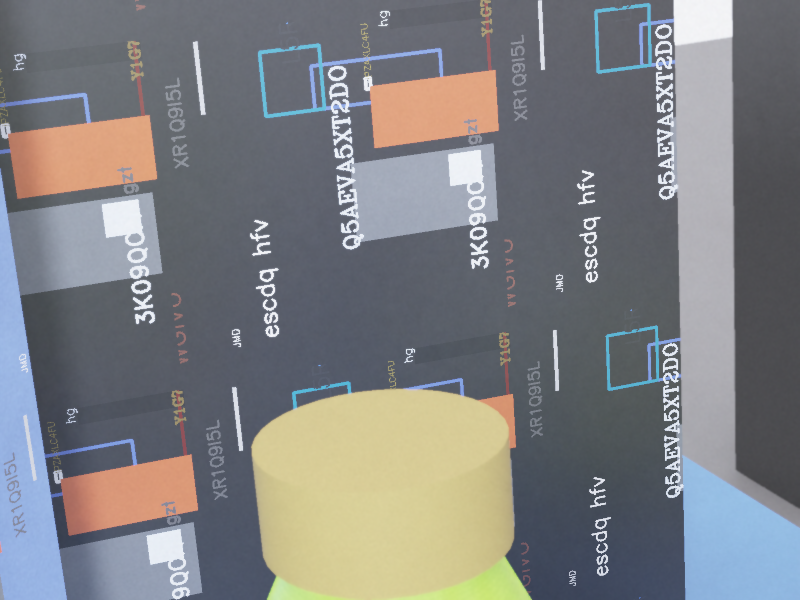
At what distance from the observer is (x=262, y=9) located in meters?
0.348

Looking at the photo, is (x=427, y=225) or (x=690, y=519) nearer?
(x=427, y=225)

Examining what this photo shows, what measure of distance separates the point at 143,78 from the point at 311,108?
3.8 cm

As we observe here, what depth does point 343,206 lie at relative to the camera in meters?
0.366

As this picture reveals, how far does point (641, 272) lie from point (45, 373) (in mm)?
145

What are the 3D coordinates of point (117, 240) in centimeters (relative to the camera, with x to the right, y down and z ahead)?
(-6.2, -1.3, 35.3)

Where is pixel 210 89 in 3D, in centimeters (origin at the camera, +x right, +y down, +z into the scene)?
(-4.1, -4.6, 35.0)

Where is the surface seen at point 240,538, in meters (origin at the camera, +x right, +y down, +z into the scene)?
(-0.038, 0.057, 0.382)

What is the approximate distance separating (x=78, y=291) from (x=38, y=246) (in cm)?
1.3

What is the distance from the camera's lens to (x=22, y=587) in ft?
1.099

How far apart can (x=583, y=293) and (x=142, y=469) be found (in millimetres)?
114

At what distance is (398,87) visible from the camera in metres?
0.363

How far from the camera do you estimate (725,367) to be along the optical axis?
100.58 inches

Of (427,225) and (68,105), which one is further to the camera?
(427,225)

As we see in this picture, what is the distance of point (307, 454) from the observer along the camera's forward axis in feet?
0.603

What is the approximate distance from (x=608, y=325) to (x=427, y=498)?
0.228m

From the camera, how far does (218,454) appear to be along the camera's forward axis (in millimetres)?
374

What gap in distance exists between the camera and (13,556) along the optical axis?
1.089ft

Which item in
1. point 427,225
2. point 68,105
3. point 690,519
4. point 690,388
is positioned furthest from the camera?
point 690,388

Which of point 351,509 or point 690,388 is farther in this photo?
point 690,388

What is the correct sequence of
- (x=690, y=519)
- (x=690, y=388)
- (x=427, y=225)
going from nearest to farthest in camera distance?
(x=427, y=225) < (x=690, y=519) < (x=690, y=388)

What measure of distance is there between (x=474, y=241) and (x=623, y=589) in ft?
0.349

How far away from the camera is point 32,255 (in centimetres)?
34.8
